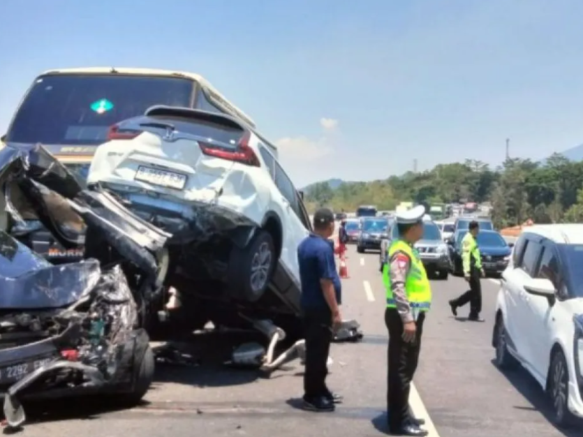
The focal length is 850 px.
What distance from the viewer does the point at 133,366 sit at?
7303mm

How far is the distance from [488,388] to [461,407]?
1.07m

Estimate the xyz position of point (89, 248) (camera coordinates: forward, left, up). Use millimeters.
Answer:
(8177, 1943, -285)

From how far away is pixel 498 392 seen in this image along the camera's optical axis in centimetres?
889

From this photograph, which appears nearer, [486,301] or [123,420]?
[123,420]

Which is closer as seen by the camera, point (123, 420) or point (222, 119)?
point (123, 420)

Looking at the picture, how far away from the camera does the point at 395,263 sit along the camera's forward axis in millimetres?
7099

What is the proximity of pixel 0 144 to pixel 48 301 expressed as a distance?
16.2 feet

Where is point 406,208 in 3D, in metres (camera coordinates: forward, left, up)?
(7.59, -1.03, 0.09)

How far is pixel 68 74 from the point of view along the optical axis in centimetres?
1219

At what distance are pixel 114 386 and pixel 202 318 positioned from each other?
4.11 metres

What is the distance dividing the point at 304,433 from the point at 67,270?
8.16 feet

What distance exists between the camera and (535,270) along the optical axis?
9167mm

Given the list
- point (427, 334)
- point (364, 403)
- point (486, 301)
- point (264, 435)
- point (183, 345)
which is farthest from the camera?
point (486, 301)

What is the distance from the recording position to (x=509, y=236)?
185 feet

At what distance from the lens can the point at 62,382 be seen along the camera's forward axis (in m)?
6.97

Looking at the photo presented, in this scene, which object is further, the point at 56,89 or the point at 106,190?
the point at 56,89

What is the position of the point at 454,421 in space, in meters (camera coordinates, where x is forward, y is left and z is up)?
(7.52, -1.44, -1.80)

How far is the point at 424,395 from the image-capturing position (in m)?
8.64

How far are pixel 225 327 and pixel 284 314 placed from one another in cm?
102

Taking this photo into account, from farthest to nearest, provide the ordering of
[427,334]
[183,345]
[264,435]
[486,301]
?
[486,301], [427,334], [183,345], [264,435]

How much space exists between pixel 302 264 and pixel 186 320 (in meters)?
3.69

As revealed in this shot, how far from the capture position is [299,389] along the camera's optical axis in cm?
877
